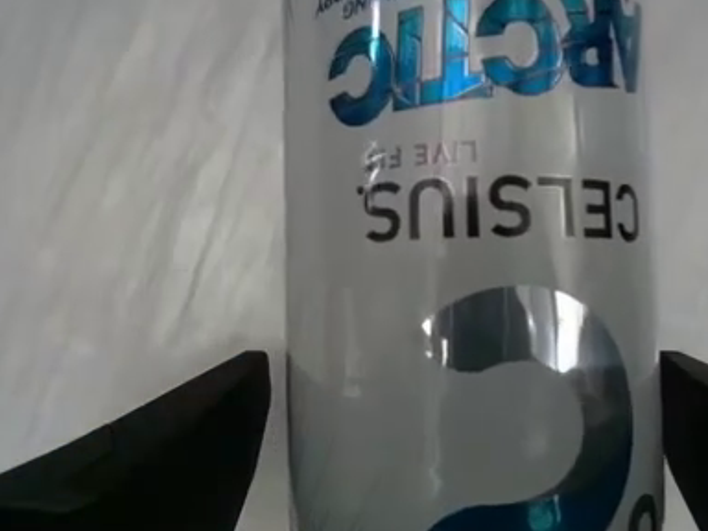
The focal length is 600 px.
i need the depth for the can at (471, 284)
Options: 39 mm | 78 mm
78 mm

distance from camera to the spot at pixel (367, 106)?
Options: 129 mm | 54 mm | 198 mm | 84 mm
84 mm

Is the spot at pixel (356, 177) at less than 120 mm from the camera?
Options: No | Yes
Yes

